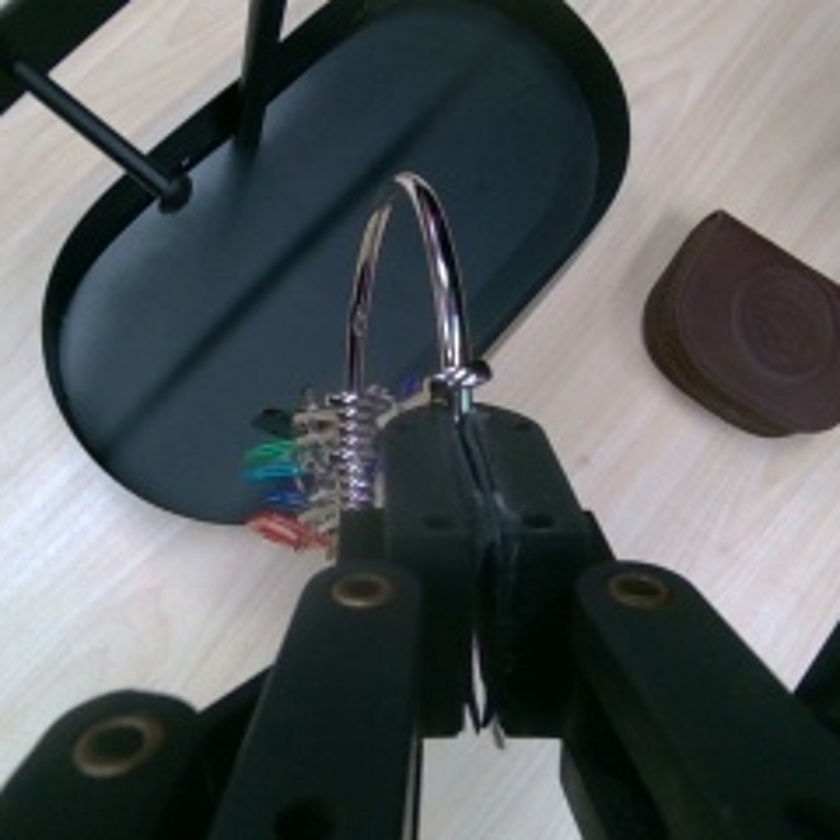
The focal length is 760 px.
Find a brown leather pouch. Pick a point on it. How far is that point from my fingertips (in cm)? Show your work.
Where the fingertips would meet: at (454, 463), depth ~ 11.2 cm
Brown leather pouch: at (757, 330), depth ~ 35.2 cm
Ahead = object depth - fingertip depth = 35.2 - 11.2 = 24.0 cm
Right of the fingertips ~ 16.5 cm
Down from the fingertips ~ -4.8 cm
Distance = sqrt(ahead**2 + right**2 + down**2) = sqrt(24.0**2 + 16.5**2 + (-4.8)**2) = 29.5 cm
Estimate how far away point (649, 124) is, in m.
0.388
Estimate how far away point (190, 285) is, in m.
0.323
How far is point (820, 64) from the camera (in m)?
0.420
